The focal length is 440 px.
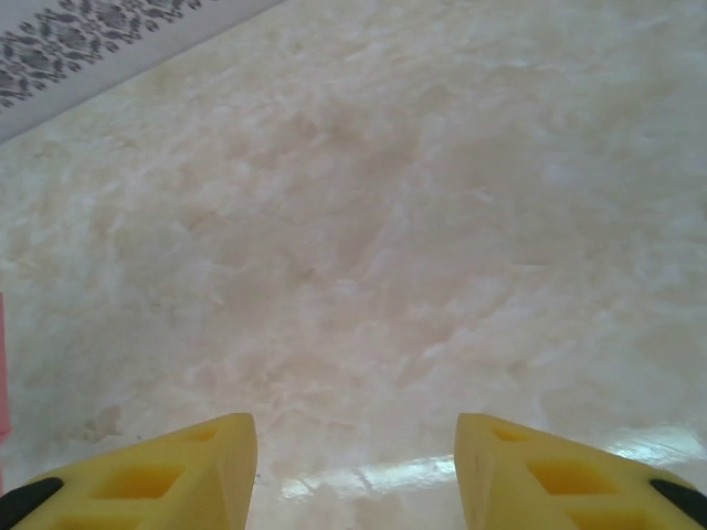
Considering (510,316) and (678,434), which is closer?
(678,434)

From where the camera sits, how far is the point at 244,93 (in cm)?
45.4

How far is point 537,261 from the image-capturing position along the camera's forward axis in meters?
0.29

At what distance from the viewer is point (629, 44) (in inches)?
12.71

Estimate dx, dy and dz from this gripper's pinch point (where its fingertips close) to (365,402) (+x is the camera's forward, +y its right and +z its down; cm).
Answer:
(20.1, 0.7, 5.4)

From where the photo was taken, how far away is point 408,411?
0.925 feet

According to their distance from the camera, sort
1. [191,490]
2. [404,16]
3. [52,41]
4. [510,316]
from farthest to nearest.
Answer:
[52,41] > [404,16] > [510,316] > [191,490]

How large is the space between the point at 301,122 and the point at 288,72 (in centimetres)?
7.2

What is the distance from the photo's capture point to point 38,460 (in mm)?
373

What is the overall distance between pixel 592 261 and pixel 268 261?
0.789ft

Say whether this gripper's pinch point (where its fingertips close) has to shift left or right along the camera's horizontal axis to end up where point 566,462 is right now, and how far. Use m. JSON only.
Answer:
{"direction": "right", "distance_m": 0.034}

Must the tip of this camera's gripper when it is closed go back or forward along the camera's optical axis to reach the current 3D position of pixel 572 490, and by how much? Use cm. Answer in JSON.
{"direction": "back", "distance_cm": 2.2}

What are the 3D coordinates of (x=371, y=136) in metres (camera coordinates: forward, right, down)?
(0.375, 0.015, -0.115)

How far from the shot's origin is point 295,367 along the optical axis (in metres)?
0.32

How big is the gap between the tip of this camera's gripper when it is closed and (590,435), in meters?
0.21

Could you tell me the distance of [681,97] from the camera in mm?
295

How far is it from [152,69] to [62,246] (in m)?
0.25

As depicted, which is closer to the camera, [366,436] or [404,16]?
[366,436]

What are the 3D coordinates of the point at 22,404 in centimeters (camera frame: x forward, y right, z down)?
(40.3, -31.1, 12.7)

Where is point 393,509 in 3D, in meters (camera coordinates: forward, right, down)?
(0.264, 0.024, 0.147)

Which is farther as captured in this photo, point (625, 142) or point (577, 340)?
point (625, 142)

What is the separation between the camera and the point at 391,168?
1.168 ft

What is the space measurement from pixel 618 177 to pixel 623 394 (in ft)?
0.47

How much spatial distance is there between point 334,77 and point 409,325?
0.26 m

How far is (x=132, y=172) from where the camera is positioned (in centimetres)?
47.0

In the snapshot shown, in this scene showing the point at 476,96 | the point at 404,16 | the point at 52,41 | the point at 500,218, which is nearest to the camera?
the point at 500,218

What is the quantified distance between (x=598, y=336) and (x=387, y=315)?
134 mm
